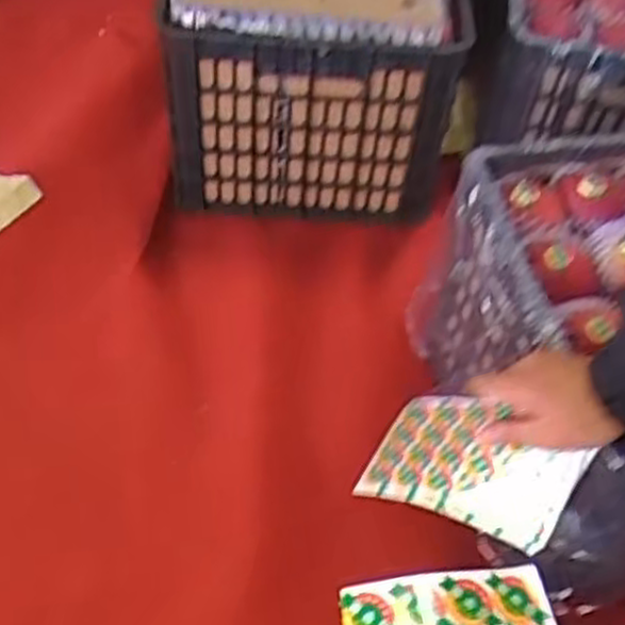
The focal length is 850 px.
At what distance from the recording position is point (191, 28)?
102.1 centimetres

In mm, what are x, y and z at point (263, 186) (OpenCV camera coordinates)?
(-70, -178, 1205)

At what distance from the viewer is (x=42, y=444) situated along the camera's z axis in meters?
0.963

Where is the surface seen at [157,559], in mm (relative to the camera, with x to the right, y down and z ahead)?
(-163, 258, 889)

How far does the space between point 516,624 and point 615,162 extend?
62.4 centimetres

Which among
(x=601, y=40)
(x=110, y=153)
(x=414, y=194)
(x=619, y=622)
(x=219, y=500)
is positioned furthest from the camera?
(x=110, y=153)

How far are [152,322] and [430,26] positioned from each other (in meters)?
0.499

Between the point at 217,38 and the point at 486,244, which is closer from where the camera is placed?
the point at 486,244

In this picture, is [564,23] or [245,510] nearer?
[245,510]

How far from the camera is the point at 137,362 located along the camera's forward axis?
41.35 inches

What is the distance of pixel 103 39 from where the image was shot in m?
1.476

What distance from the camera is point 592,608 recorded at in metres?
0.861

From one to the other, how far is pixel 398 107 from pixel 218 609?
640 millimetres

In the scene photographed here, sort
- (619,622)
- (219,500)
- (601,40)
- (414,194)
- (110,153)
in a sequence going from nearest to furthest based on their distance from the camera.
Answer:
(619,622), (219,500), (601,40), (414,194), (110,153)

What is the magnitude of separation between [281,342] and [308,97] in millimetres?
310

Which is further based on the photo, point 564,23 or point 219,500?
point 564,23

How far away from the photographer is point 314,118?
3.609 feet

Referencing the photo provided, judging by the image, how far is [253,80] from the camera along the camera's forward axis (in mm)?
1037

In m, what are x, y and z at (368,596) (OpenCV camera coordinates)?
(0.029, 0.149, 0.448)

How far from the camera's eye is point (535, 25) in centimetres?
105.8

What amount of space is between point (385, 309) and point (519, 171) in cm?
29.6

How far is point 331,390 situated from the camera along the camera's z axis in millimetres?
1052

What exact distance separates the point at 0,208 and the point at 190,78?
0.316 m
